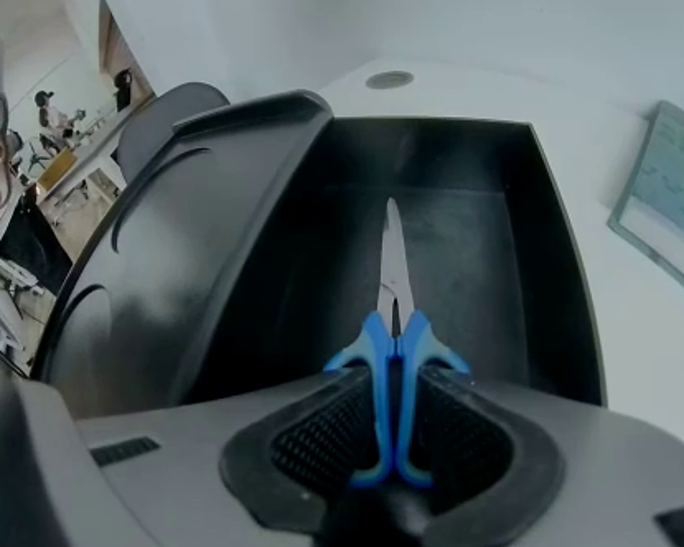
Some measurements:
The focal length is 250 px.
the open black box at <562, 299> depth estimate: 2.8 inches.
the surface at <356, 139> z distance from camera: 5.3 inches.
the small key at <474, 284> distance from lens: No small key visible.
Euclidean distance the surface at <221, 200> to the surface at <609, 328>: 8.4 inches.
